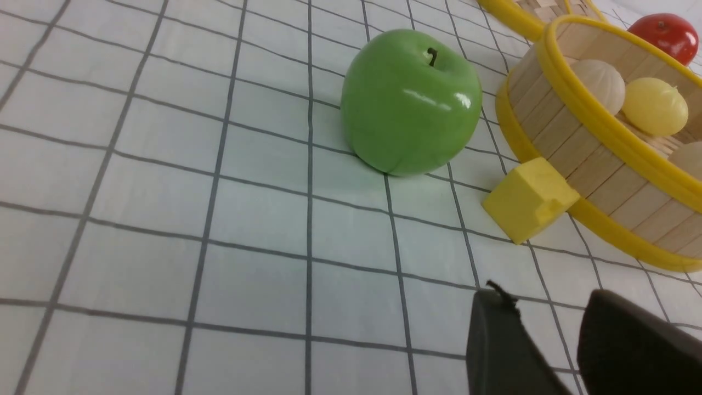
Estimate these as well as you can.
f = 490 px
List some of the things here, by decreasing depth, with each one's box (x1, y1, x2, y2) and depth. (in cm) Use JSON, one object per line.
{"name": "red apple", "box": [628, 13, 699, 65], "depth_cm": 51.6}
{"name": "yellow toy fruit", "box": [622, 77, 688, 137], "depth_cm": 40.3}
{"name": "round wooden basket", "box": [496, 15, 702, 272], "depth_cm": 31.4}
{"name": "yellow block", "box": [482, 157, 580, 244], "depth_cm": 28.0}
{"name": "green apple", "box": [341, 30, 482, 176], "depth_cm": 24.2}

